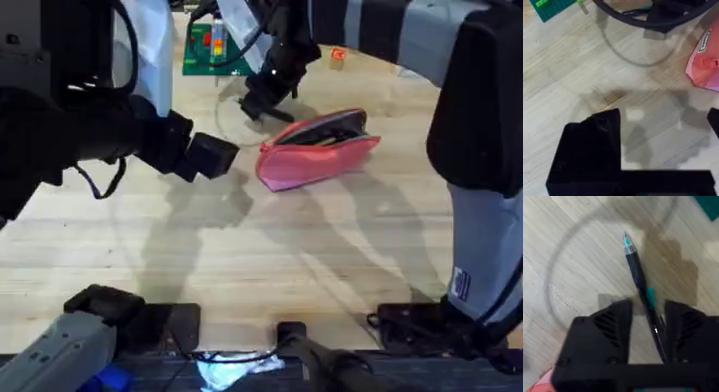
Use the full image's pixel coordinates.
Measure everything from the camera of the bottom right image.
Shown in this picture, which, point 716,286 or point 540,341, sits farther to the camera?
point 540,341

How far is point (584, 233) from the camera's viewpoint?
0.626ft

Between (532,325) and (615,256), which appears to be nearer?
(615,256)

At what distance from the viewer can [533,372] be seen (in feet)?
0.827

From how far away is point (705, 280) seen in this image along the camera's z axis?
0.191 m

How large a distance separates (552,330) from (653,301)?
116 millimetres

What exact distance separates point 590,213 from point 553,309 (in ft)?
0.348

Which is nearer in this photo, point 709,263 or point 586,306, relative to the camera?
point 709,263

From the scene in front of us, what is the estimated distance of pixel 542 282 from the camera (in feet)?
0.696

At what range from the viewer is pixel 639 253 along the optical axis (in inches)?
7.50

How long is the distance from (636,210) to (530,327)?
0.167m

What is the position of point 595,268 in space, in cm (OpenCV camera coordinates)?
(-2.4, -2.5, 20.1)

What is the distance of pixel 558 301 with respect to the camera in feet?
0.714

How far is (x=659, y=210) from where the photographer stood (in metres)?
0.175

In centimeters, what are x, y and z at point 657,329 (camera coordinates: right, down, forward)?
(3.8, 3.8, 20.8)

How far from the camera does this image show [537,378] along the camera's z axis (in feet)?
0.837

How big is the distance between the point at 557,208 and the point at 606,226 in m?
0.046
